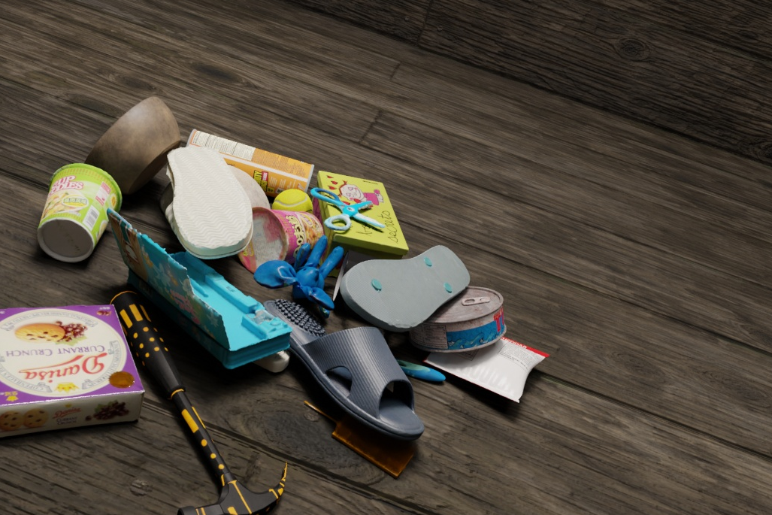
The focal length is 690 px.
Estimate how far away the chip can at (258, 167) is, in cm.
119.5
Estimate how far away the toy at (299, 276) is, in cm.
92.6
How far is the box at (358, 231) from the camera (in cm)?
110.7
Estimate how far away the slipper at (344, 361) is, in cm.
80.3
